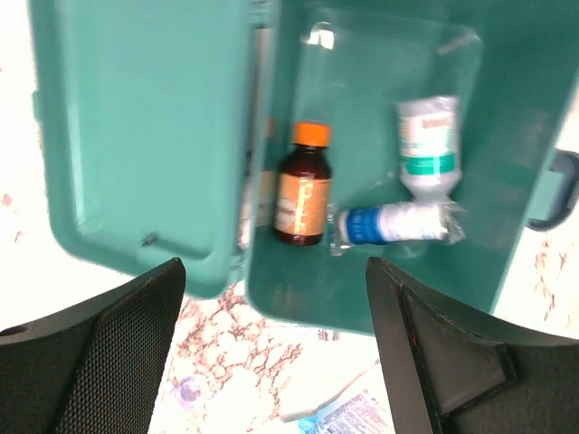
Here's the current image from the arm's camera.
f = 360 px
> how wide the orange label is?
a) 8.4 centimetres b) 12.3 centimetres c) 4.0 centimetres d) 5.8 centimetres
c
> What depth would a depth sensor at the camera report for the orange label?
a) 14.9 centimetres b) 28.5 centimetres c) 4.1 centimetres d) 7.8 centimetres
b
